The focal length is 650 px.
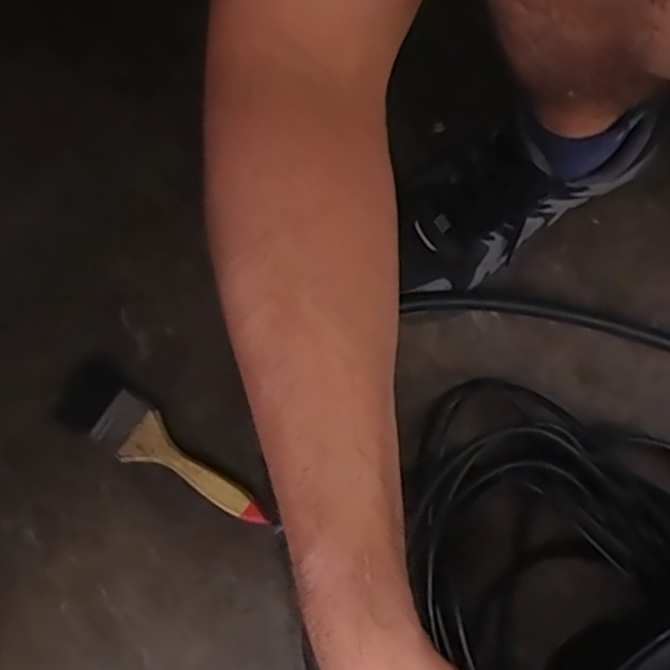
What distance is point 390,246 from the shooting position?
0.284 meters

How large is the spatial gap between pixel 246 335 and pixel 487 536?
0.300 m

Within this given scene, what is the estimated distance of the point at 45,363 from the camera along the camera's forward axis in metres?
0.552

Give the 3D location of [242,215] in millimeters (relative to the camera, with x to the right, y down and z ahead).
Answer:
(-35, -45, 242)

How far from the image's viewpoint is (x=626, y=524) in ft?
1.517

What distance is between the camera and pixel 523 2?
0.657ft

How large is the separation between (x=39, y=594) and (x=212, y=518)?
5.53 inches

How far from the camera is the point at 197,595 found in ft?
1.560

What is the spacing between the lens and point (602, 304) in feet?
1.774

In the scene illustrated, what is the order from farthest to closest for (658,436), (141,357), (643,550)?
(141,357)
(658,436)
(643,550)

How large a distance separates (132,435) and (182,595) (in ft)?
0.413

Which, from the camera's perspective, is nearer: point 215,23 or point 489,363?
point 215,23

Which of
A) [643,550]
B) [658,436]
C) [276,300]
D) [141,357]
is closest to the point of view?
[276,300]

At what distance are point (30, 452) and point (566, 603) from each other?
0.428 m

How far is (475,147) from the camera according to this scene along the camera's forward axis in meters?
0.503

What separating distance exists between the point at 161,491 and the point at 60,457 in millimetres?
95

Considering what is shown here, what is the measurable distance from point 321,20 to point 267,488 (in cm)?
35.2

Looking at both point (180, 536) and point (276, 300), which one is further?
point (180, 536)

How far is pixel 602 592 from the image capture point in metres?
0.460

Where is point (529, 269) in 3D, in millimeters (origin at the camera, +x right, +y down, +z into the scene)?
(162, -54, 541)

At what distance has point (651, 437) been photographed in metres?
0.500

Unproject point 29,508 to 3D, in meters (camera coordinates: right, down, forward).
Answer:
(-0.241, 0.137, 0.512)

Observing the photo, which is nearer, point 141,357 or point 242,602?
point 242,602
